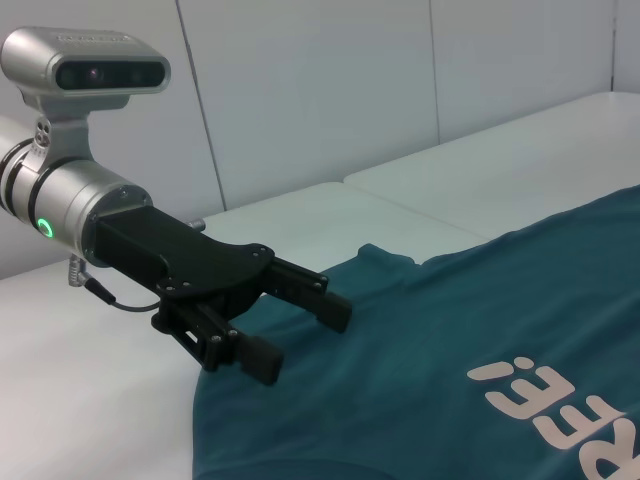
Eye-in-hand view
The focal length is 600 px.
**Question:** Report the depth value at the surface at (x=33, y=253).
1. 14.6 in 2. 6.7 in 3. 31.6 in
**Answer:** 3.

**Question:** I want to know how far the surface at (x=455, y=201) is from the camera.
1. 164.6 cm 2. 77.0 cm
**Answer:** 2.

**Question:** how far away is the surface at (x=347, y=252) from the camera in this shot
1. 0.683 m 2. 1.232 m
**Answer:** 1.

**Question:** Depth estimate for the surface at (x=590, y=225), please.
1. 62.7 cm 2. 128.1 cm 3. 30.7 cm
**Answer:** 1.

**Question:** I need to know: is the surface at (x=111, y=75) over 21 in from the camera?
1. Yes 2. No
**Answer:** 2.

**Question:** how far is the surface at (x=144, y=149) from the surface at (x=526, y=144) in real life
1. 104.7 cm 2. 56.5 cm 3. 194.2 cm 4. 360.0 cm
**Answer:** 2.

